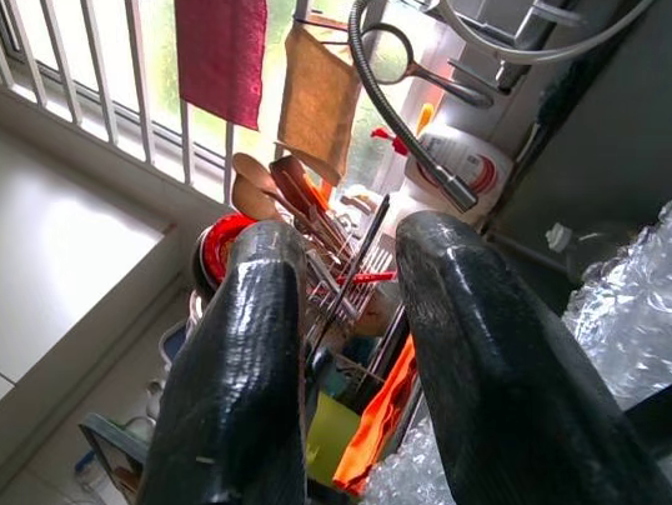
How far away does the surface at (200, 151) sit from the point where this was shot? In inches, please. A rough figure will do. Spell it out.
fifty-three inches
The surface at (612, 318) is how far from the camera? In inches, please. A rough figure will do. Spell it out.
six inches
Depth-wise, which is further back, the surface at (192, 186) or the surface at (582, 129)?
the surface at (192, 186)
Estimate the distance from the camera to the surface at (492, 198). In inches, please. A rough figure will do. Spell it out.
twenty-six inches
Camera-to-surface at (292, 320) range? In inches, please. A rough figure will do. Spell it out.
three inches
